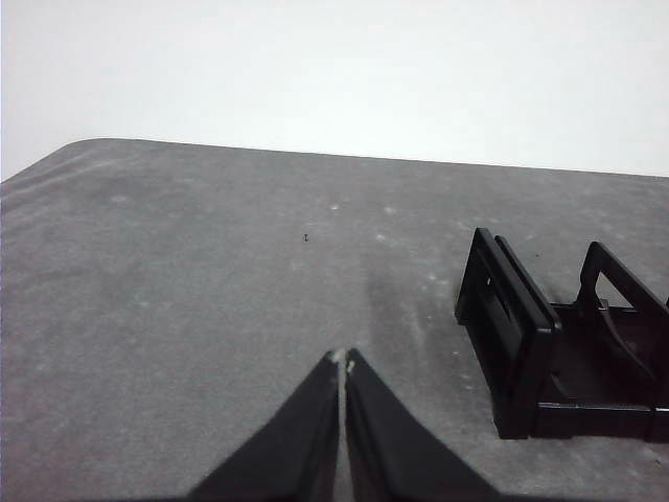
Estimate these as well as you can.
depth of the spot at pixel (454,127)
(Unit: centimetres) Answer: Maybe 70 centimetres.
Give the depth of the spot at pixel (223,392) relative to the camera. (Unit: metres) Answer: It's about 0.29 metres away.
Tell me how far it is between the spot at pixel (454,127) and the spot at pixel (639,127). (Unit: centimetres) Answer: It's about 27 centimetres.
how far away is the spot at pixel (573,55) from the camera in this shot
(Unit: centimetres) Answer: The camera is 66 centimetres from the spot at pixel (573,55).
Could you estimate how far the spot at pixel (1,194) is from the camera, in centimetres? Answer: I'd say 53 centimetres.
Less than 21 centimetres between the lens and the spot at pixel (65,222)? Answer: nope
